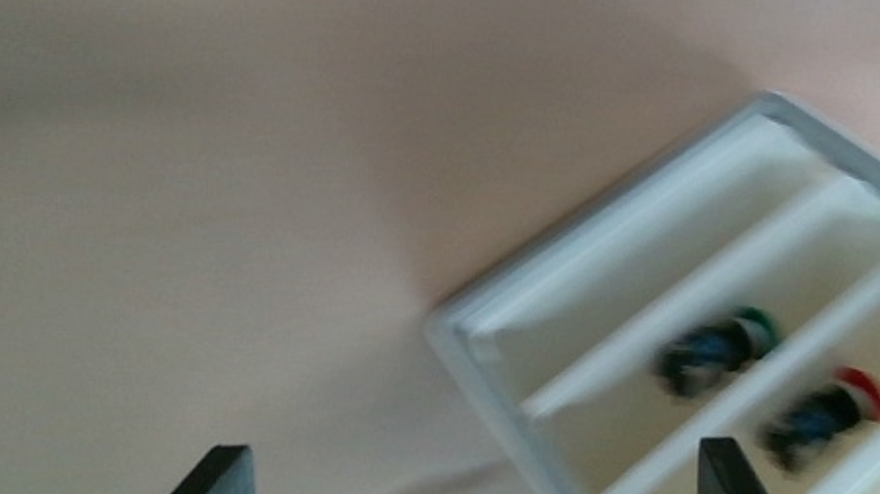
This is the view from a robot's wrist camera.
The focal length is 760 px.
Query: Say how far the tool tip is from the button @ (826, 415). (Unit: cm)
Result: roughly 37.9 cm
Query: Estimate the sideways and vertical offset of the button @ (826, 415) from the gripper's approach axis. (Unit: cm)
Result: 19.8 cm to the right, 11.7 cm down
